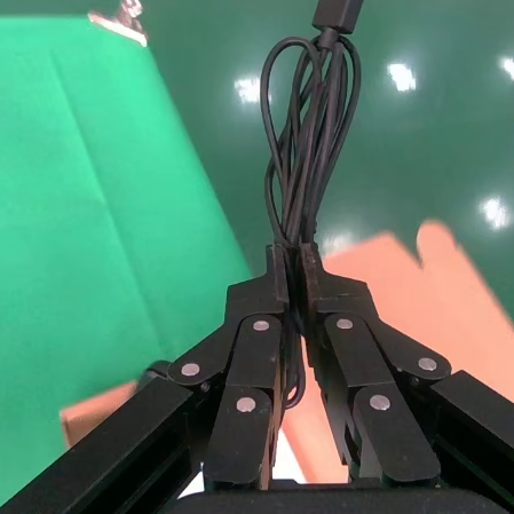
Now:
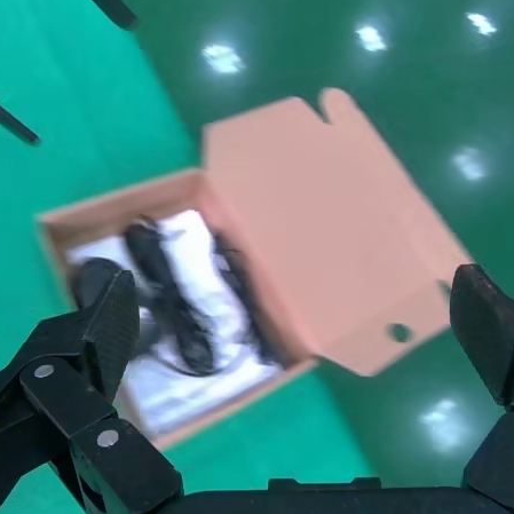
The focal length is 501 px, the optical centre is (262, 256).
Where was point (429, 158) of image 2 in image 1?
out of view
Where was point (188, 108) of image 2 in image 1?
[234, 214]
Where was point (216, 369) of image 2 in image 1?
out of view
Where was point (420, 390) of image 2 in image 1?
out of view
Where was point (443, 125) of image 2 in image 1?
out of view
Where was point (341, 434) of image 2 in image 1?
out of view
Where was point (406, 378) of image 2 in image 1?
out of view
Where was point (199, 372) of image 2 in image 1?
out of view
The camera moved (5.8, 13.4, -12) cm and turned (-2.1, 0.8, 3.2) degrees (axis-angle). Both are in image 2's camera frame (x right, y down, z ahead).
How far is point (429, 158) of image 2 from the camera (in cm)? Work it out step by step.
Same point in image 1: out of view, so can't triangulate
Depth: about 69.6 cm
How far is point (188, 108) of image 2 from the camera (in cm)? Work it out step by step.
Same point in image 1: (234, 214)
Lens distortion: small
Without the rotation = (234, 214) rotated by (2.1, -0.8, -3.2) degrees = (224, 197)
Shift in y = 197 - 108 = 89 px
Pixels from centre = 197 - 256 = -59 px
Depth = (focal length * move down - pixels from centre * move ahead) / shift = (501 * 13.4 - (-59) * (-12)) / 89 = (6713.4 - 708) / 89 = 6005.4 / 89 = 67.5 cm
